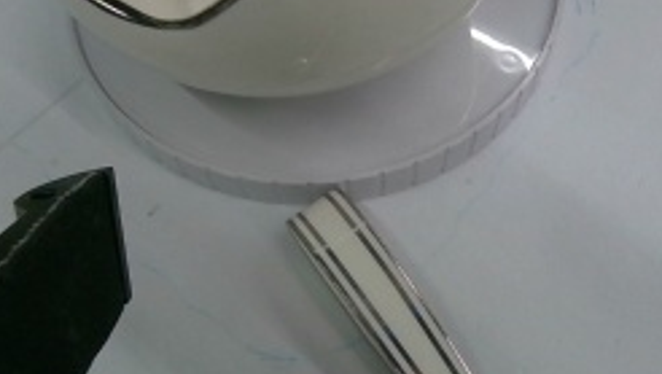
The spot at pixel [213, 95] — depth in cm? Number only.
17.8
How far does the camera sit from the spot at pixel [259, 162] in cm? Number only.
17.0
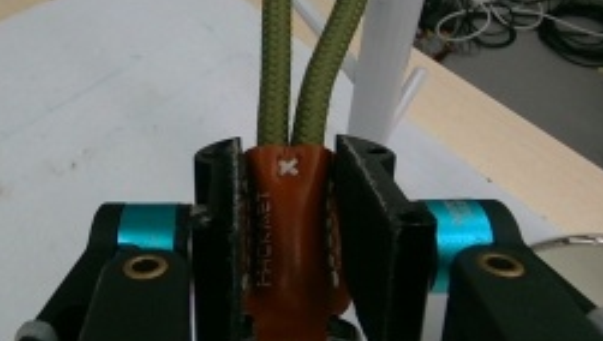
The spot at pixel [508, 73] — depth in cm? Number only.
135.2
How far does the camera sit from the spot at pixel [481, 87] in cm? Number only.
132.1
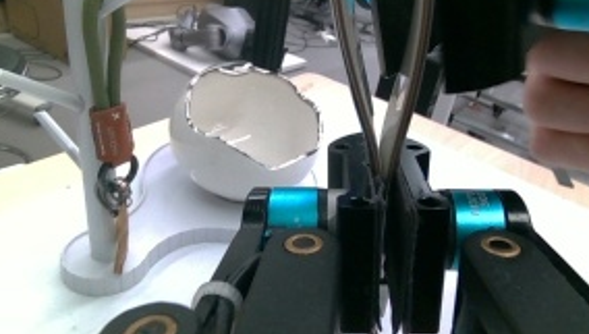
The key strap seen at [110, 125] — depth in cm? Number only.
26.3
How far does the camera sit from the small rack seen at [86, 59] in cm? Number only.
25.1
